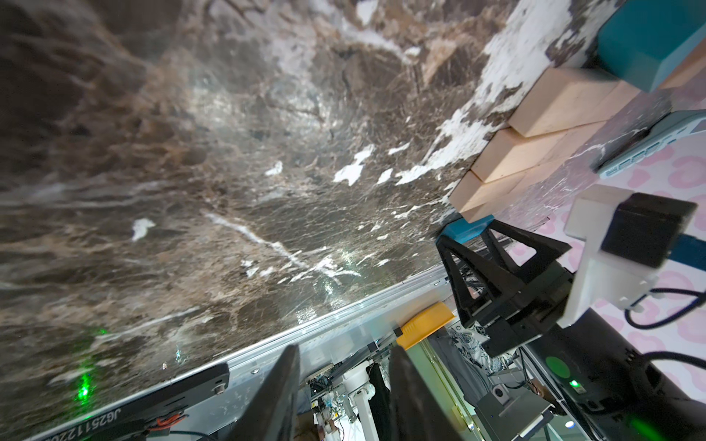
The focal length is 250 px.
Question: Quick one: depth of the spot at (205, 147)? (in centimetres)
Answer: It's about 7.1 cm away.

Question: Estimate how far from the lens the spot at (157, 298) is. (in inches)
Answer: Roughly 4.4 in from the viewpoint.

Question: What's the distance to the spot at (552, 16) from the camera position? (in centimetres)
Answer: Roughly 9.9 cm from the viewpoint.

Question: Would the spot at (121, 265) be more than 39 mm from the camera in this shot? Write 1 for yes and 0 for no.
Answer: 1

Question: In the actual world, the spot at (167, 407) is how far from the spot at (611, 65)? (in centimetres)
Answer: About 39.0 cm apart.

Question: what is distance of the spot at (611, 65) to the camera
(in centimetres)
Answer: It's roughly 13.3 cm from the lens.

